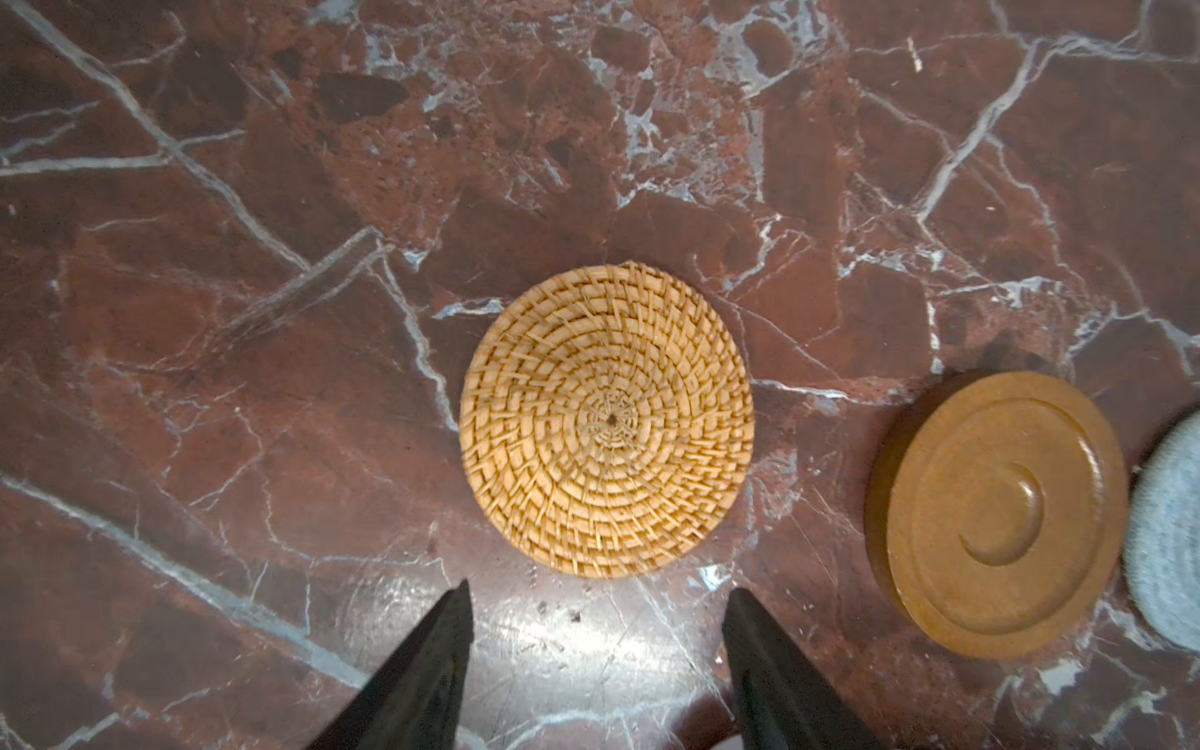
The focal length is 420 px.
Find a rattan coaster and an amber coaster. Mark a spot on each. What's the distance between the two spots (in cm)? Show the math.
Rattan coaster: at (606, 433), depth ≈ 15.2 cm
Amber coaster: at (997, 501), depth ≈ 17.0 cm
Gap in the image plane ≈ 16.1 cm
Depth gap = 17.0 - 15.2 = 1.8 cm
Total distance = √(gap in the image plane² + depth gap²) = √(16.1² + 1.8²) = 16.2 cm
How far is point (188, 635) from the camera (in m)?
0.14
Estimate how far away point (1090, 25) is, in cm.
16.9
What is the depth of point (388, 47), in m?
0.14
